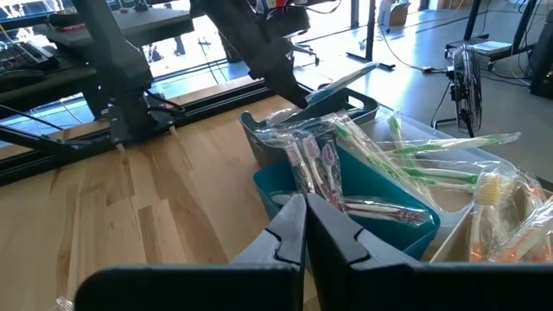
[request] Let me know the depth of pixel 166,180. Answer in millimetres. Digits only.
[reply] 468
[request] what's the gap in depth from pixel 484,256 to pixel 411,225
Answer in millimetres. Digits only.
[reply] 42
[request] How much extra depth does pixel 324,70 have over pixel 122,24? Answer in millimetres. Digits only.
[reply] 2224
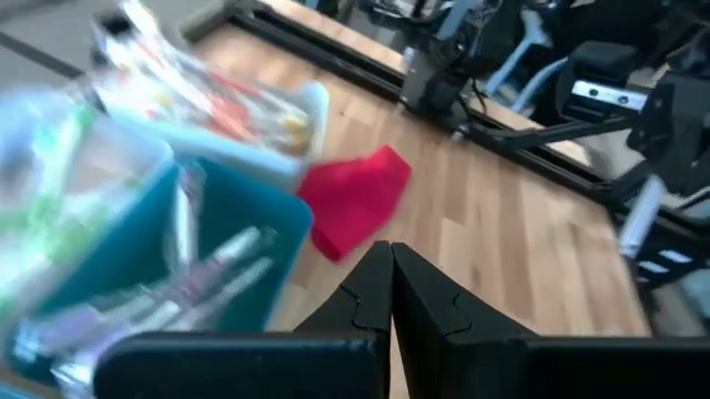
[request] Let me know the depth of pixel 296,348. Answer in millimetres. Digits only.
[reply] 35
[request] How much extra depth does pixel 411,104 have over pixel 161,121? Answer in millimetres. Digits only.
[reply] 285
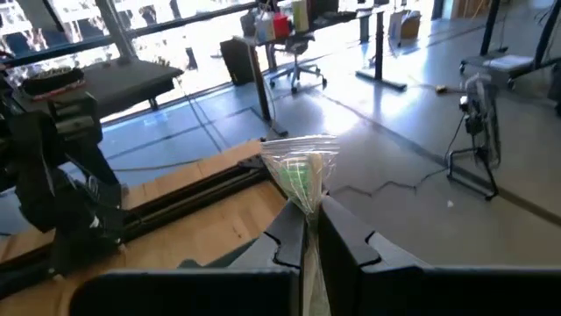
[request] Let me know the depth of pixel 415,43. Answer in millimetres. Digits only.
[reply] 3942
[request] How much extra depth does pixel 356,185 have over pixel 87,89? Answer in millimetres. Digits only.
[reply] 906
